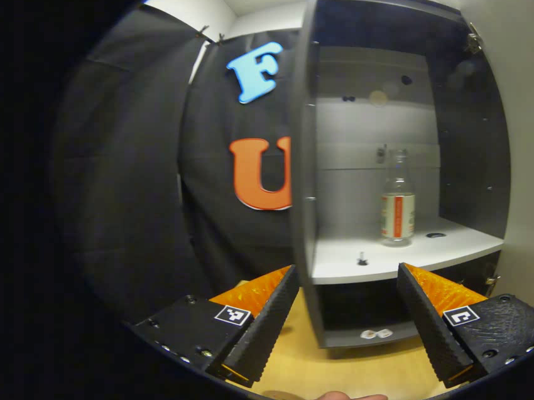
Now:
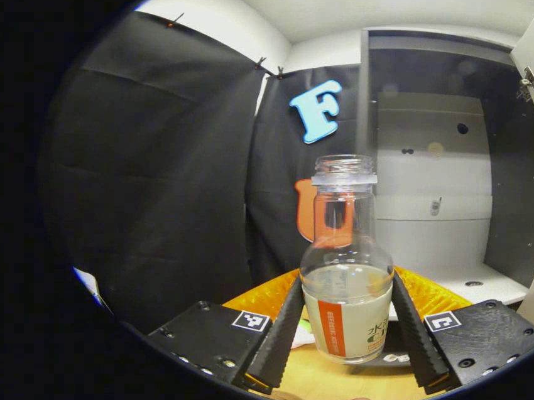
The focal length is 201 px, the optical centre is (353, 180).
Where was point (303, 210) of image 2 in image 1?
[240, 173]
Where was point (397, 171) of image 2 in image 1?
[338, 119]
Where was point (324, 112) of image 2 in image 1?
[262, 72]
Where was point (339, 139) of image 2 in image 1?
[277, 96]
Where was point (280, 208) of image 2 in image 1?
[215, 174]
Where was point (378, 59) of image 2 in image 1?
[324, 12]
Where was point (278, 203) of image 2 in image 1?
[213, 168]
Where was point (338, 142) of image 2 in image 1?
[276, 100]
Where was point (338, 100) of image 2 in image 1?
[278, 60]
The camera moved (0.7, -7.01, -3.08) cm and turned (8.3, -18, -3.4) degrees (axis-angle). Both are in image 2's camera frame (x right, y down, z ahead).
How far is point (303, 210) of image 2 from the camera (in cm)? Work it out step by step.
In image 1: (240, 173)
Lens distortion: too large to triangulate
Depth by eye ≈ 72.5 cm
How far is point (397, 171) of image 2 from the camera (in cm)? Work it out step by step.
In image 1: (338, 119)
Lens distortion: too large to triangulate
Depth by eye ≈ 50.2 cm
